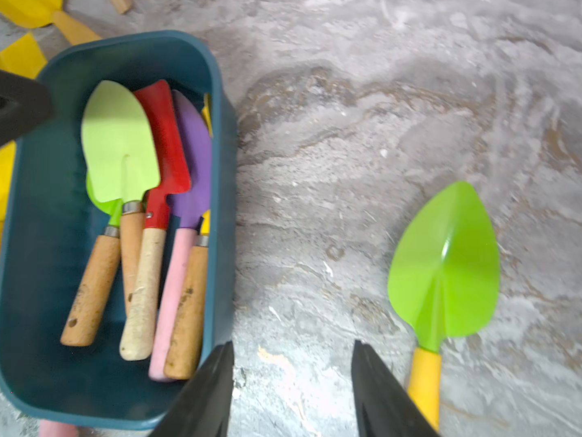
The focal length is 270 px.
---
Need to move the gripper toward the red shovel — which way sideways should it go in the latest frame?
left
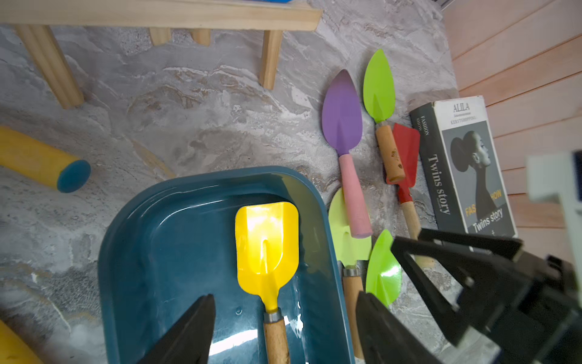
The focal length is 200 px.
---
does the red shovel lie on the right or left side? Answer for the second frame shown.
right
